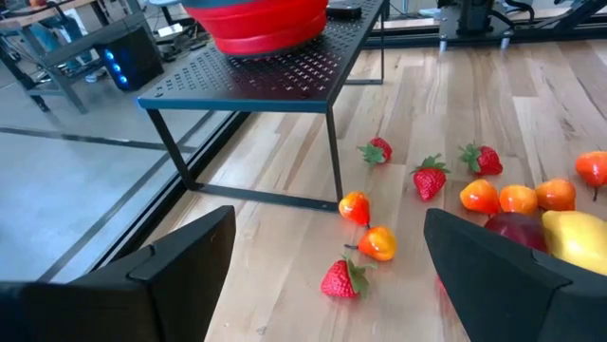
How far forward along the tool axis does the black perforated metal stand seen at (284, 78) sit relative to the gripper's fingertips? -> 22.4 cm.
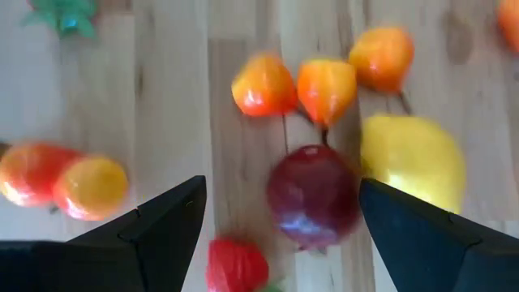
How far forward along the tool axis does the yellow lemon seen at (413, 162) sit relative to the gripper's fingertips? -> 1.0 cm.
